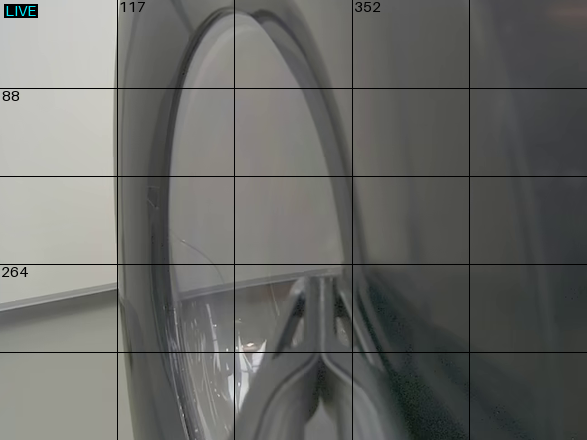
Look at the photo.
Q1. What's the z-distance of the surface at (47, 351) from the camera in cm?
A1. 94.2

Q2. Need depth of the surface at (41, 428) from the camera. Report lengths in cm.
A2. 71.6

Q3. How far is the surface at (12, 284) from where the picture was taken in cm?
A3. 101.3

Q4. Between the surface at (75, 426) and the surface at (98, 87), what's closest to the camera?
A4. surface at (75, 426)

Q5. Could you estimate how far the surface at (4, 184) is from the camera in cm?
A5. 94.0

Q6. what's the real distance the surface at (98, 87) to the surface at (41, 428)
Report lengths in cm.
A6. 68.6

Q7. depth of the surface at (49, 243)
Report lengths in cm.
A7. 102.8

